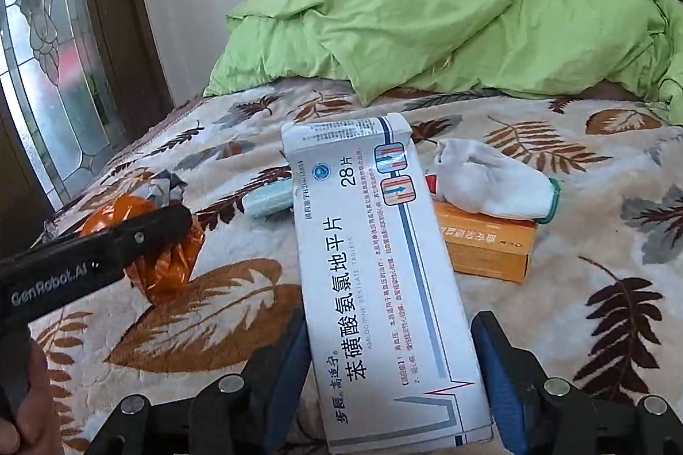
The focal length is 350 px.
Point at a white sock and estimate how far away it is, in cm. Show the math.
Location: (475, 178)
Opposite edges: (433, 169), (558, 192)
Size in pixels = sqrt((558 - 433)**2 + (192 - 169)**2) = 127 px
Physical size ~ 9.4 cm
Depth = focal length * physical size / size in pixels = 350 * 9.4 / 127 = 25.9 cm
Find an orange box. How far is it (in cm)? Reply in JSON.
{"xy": [485, 245], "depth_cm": 23.2}
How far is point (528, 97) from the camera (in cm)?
53.6
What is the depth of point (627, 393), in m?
0.146
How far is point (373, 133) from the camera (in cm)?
13.8
